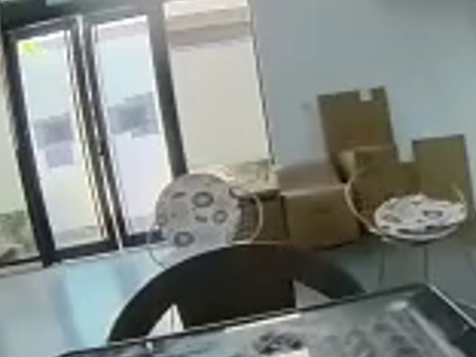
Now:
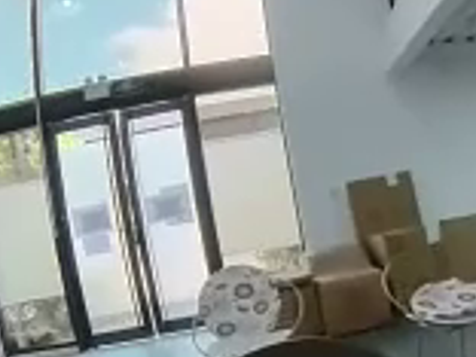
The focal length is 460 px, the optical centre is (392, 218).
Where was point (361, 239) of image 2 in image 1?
[331, 155]
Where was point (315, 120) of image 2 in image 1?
[289, 29]
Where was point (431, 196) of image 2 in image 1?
[405, 114]
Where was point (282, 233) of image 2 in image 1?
[250, 147]
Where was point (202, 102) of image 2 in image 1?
[171, 9]
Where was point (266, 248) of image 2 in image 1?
[235, 163]
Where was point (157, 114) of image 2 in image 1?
[121, 20]
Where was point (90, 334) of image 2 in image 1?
[53, 248]
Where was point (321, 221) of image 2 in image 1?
[291, 135]
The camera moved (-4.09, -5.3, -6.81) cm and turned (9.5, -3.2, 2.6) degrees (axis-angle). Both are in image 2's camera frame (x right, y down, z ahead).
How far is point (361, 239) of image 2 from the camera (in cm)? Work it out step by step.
Match in image 1: (331, 155)
Lens distortion: small
With the camera's turn undone = (331, 155) rotated by (-9.5, 3.2, -2.6) degrees = (356, 234)
Shift in x = 356 − 361 = -5 px, too small to triangulate
Depth by eye ≈ 399.0 cm
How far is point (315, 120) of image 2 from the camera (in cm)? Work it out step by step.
Match in image 1: (289, 29)
Lens distortion: too large to triangulate
Depth by eye ≈ 411.8 cm
